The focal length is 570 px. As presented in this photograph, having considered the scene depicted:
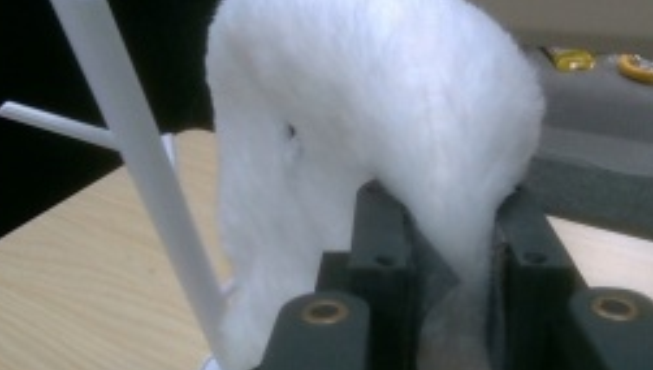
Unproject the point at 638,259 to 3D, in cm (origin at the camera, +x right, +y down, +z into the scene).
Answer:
(23.6, 5.6, 40.4)

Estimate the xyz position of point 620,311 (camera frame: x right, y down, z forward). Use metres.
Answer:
(0.037, 0.016, 0.067)

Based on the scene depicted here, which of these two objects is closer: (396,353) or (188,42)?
(396,353)

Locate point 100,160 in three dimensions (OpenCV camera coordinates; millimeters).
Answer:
(-463, -51, 1222)

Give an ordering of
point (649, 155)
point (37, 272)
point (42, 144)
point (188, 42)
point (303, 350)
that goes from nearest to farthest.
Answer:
point (303, 350), point (37, 272), point (42, 144), point (188, 42), point (649, 155)

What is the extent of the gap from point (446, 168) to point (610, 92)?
2139 mm

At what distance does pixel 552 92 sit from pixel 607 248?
1756 millimetres

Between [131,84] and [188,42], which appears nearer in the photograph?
[131,84]

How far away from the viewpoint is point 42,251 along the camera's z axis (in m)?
0.56

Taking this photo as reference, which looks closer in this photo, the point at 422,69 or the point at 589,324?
the point at 589,324

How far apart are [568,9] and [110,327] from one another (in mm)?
1429

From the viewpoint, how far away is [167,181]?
29.1 centimetres

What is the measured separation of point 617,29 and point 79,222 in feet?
4.55

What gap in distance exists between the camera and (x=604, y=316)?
0.213 feet

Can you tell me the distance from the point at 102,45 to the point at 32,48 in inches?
37.04

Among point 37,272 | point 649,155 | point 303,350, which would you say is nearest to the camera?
point 303,350

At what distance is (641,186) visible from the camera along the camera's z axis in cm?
148.4

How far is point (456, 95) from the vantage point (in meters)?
0.09

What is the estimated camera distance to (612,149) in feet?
5.42

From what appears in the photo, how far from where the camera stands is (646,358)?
5.7 cm

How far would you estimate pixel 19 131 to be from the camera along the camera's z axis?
1081mm

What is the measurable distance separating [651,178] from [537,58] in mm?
930

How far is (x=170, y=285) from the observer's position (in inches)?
18.94
